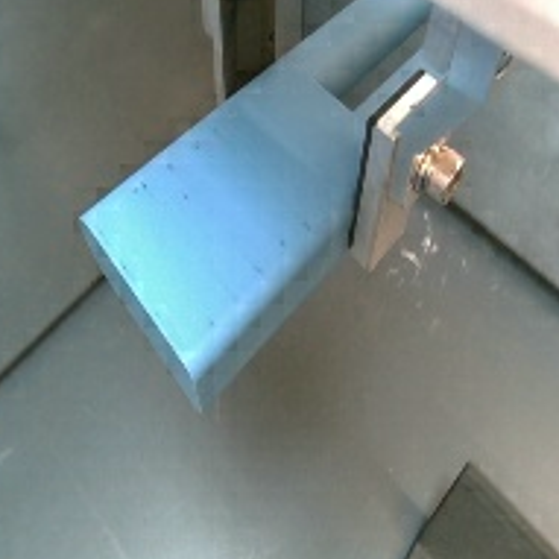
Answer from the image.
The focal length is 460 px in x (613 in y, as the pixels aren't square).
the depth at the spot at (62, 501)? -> 23.6 centimetres
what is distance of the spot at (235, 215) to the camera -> 13.1 centimetres
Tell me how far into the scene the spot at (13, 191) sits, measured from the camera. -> 24.8 centimetres
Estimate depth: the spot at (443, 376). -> 26.8 centimetres
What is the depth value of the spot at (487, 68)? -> 9.9 centimetres
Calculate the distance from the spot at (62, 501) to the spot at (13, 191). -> 12.8 centimetres
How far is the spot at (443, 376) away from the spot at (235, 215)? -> 18.3 centimetres
